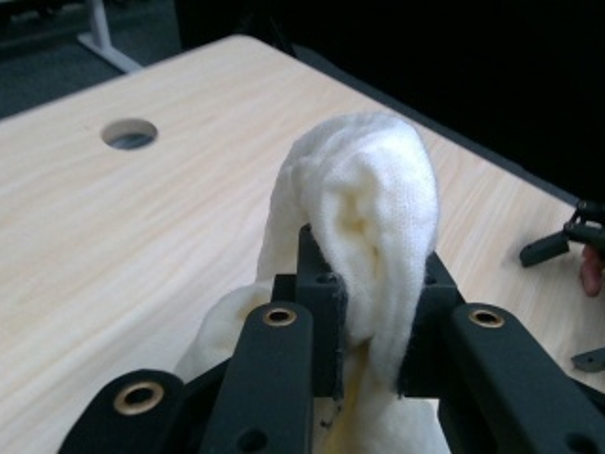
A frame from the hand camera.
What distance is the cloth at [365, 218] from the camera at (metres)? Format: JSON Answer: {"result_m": 0.083}
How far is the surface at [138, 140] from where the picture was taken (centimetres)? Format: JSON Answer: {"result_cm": 40.7}
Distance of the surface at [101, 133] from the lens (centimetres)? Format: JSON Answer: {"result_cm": 39.2}
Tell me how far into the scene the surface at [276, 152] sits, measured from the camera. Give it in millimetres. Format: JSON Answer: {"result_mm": 412}
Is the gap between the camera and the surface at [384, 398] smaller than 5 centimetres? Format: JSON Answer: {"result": false}
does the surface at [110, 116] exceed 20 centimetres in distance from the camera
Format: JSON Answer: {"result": true}
